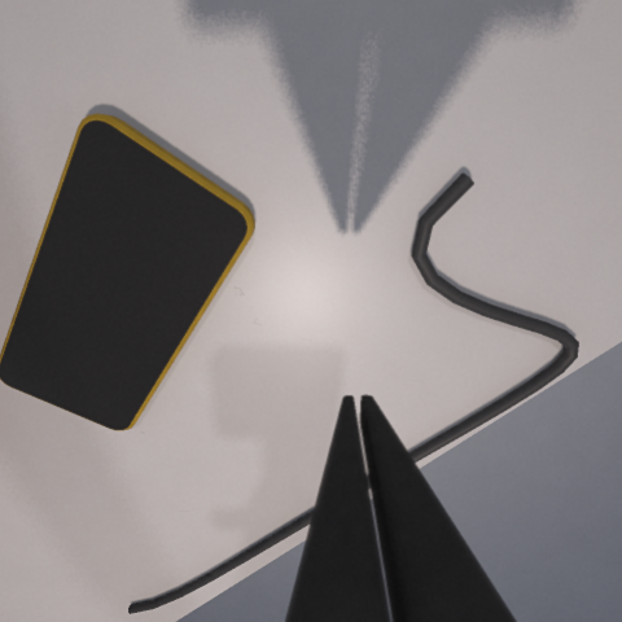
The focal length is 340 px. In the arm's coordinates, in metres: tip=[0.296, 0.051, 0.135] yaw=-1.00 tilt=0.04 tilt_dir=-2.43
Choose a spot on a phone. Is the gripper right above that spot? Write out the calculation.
Phone: pixel (119, 275)
Going straight down, the gripper lands at: (338, 296)
Gap right in the picture ~ -0.092 m
Gap up in the picture ~ 0.015 m
Picture right, in the arm's axes = (cos(yaw), sin(yaw)) = (cos(-1.00), sin(-1.00)) = (0.540, -0.841)
Picture up, in the arm's axes = (-sin(yaw), cos(yaw)) = (0.841, 0.540)
Move = gap right * picture right + gap up * picture up = -0.092 * (0.540, -0.841) + 0.015 * (0.841, 0.540) = (-0.037, 0.085) m
New position = tip + move = (0.296, 0.051) + (-0.037, 0.085) = (0.259, 0.136) m
Length of the move = sqrt((-0.037)**2 + 0.085**2) = 0.093 m
Lined up (within 0.02 m)? 0.093 >= 0.02, so no
